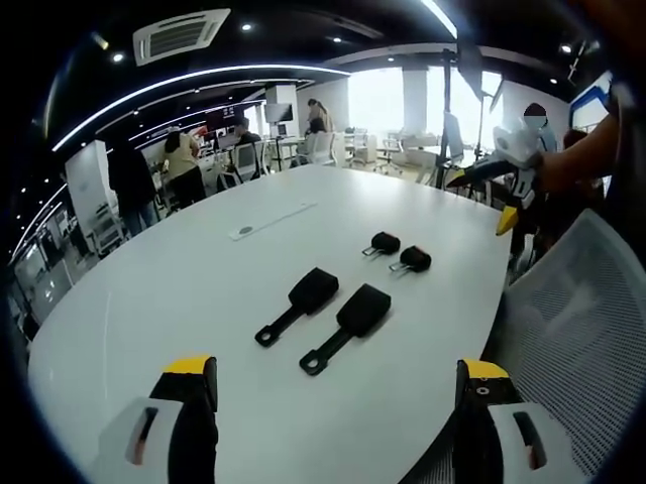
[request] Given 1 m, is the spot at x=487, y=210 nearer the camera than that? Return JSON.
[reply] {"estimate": true}
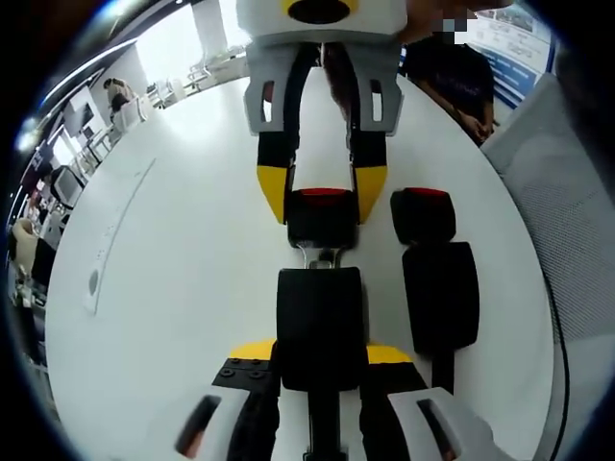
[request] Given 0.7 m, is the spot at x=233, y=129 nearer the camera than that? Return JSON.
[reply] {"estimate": true}
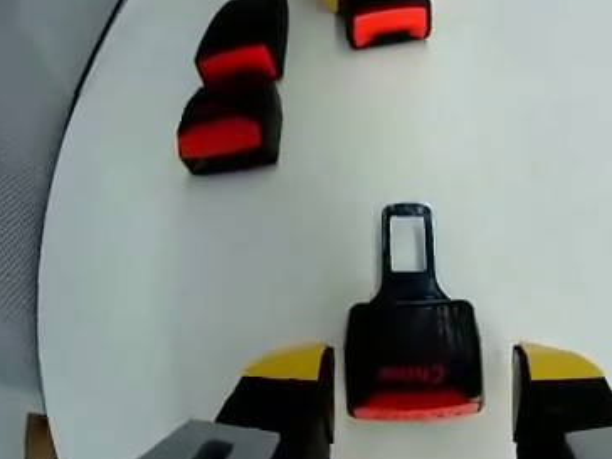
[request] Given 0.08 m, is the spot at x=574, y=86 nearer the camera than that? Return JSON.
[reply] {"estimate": false}
